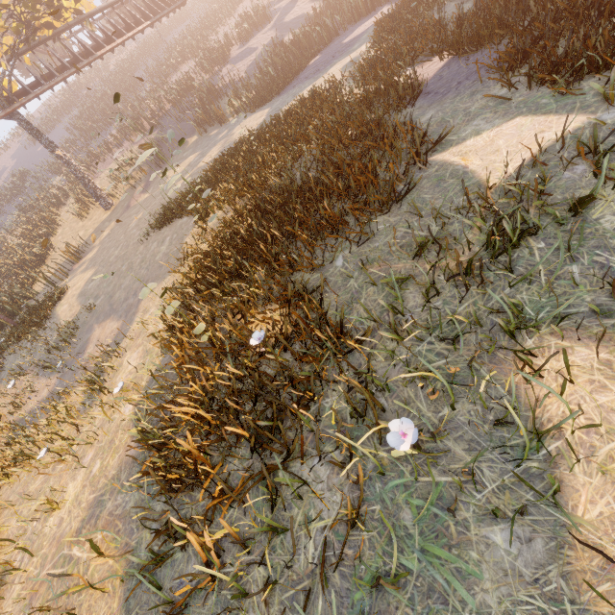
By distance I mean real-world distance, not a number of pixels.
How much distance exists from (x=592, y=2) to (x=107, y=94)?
173ft

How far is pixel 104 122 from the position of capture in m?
36.4

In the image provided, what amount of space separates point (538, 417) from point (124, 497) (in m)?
4.20

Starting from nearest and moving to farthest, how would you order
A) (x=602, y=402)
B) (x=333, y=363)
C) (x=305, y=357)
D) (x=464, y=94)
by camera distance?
(x=602, y=402)
(x=305, y=357)
(x=333, y=363)
(x=464, y=94)

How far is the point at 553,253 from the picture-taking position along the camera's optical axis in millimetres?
2578

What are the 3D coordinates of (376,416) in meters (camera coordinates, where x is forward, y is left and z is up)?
(2.28, -0.51, -0.81)

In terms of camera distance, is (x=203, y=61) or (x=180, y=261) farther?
(x=203, y=61)

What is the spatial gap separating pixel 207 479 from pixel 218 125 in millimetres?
21055

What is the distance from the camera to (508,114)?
4.14 meters

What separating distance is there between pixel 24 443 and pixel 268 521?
7.56 metres

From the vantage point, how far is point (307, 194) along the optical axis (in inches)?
210

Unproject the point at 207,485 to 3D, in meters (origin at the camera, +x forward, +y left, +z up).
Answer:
(3.03, 0.99, -1.75)

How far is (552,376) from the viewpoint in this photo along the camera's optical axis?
2061mm

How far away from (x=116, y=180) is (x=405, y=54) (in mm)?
23220

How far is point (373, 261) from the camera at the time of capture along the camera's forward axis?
3.76 m

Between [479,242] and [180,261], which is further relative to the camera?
[180,261]

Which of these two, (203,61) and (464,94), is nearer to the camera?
(464,94)

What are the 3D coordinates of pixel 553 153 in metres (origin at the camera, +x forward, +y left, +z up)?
(3.27, -2.61, 1.64)

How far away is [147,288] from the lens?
348 cm

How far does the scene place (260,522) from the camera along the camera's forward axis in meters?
2.52

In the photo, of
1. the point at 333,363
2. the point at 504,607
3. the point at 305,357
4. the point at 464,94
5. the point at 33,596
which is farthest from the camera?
the point at 464,94

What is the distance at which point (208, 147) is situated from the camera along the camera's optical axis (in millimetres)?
16656

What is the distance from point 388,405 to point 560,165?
2.99m
